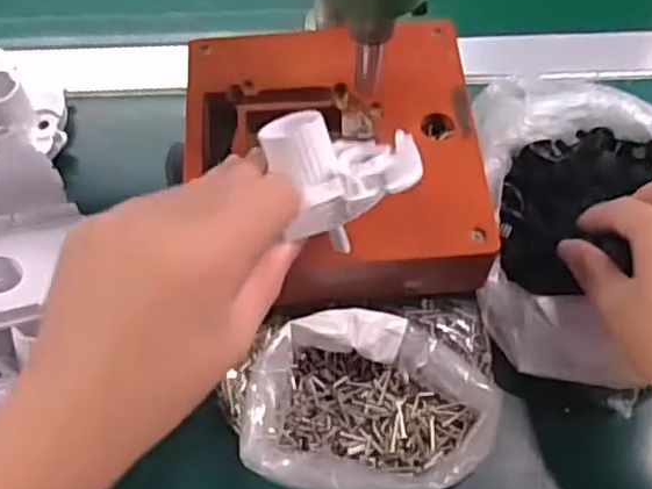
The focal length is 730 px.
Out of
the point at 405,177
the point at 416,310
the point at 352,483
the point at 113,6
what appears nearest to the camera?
the point at 405,177

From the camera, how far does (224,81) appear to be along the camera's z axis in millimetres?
395

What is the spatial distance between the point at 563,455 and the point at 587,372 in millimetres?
50

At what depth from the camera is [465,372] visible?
0.36 meters

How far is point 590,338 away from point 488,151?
12.1 centimetres

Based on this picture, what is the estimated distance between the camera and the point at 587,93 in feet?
1.44

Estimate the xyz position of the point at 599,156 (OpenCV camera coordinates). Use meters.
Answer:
(0.159, -0.051, 0.425)

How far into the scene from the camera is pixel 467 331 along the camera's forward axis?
1.262ft

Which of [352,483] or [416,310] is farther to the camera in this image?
[416,310]

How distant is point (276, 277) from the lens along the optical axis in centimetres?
28.0

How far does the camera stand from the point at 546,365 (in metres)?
0.36

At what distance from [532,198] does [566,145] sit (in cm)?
5.4

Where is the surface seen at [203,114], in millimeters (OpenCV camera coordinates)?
(-65, -69, 392)

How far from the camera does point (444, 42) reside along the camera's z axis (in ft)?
1.32

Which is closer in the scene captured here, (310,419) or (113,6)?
(310,419)

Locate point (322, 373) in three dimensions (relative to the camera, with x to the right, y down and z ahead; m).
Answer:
(-0.002, 0.068, 0.384)

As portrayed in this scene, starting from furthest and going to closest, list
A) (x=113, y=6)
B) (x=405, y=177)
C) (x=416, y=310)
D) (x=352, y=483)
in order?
(x=113, y=6), (x=416, y=310), (x=352, y=483), (x=405, y=177)

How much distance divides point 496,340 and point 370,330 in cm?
6.9

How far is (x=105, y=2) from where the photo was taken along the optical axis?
6.345ft

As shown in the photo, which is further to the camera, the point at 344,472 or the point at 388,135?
the point at 388,135

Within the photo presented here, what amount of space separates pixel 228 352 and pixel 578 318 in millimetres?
181

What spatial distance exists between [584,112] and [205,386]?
0.30 metres

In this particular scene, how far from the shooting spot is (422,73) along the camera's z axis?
1.291 feet
